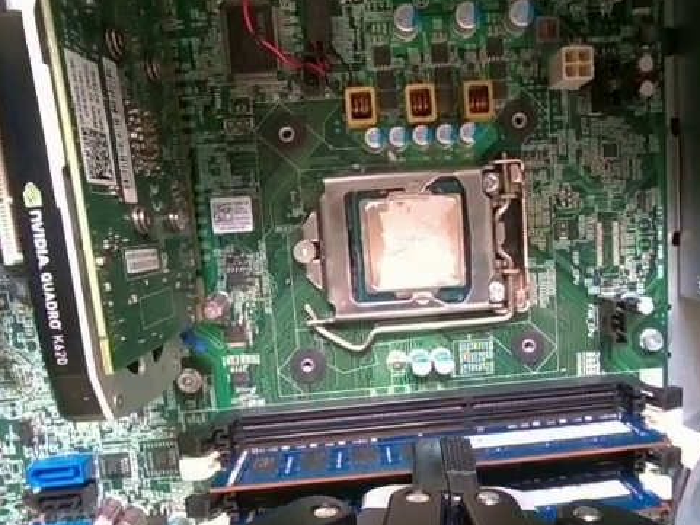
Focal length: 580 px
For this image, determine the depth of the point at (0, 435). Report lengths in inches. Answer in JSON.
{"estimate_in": 7.6}
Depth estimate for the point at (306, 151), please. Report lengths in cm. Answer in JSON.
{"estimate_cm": 18.7}
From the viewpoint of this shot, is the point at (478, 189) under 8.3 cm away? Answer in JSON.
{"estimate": false}
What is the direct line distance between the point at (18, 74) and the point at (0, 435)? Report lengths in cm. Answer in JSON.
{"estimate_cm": 13.0}
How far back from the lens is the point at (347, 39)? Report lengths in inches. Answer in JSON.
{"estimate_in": 7.3}
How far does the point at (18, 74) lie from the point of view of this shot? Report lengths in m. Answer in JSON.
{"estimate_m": 0.118}
